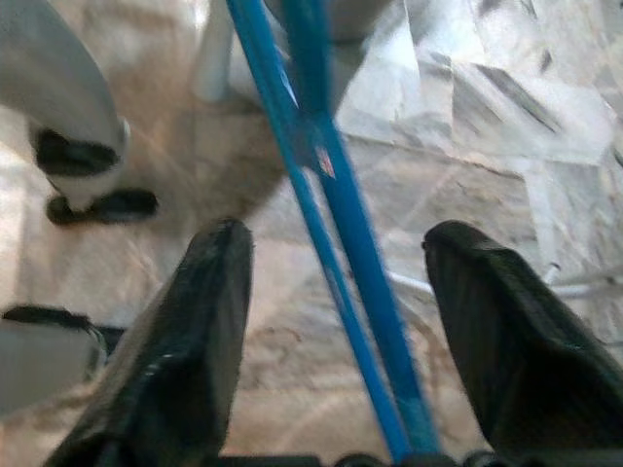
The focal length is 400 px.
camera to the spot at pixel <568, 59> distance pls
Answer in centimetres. ~139.6 centimetres
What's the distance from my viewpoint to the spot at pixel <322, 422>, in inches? ~31.9 inches
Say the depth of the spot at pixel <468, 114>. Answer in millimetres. ~1158 millimetres
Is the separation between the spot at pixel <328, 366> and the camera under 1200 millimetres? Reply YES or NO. YES
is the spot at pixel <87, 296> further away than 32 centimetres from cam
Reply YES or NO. YES
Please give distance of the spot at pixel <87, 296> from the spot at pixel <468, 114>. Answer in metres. ~1.077 metres
